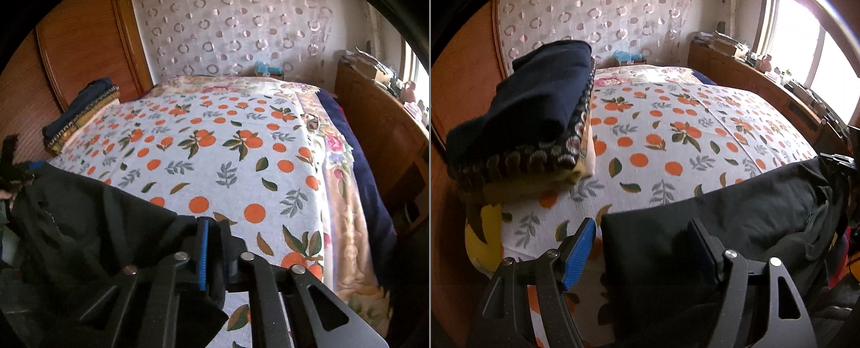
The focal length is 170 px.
<question>Looking at this photo, what's the depth of pixel (187, 207), in m?</question>
<answer>The depth is 0.167m.</answer>
<question>Pixel (140, 282) is how far from the camera, in m?</question>
<answer>0.061m from the camera.</answer>
<question>Let me know the depth of pixel (240, 61). Measure in m.</question>
<answer>About 1.491m from the camera.</answer>
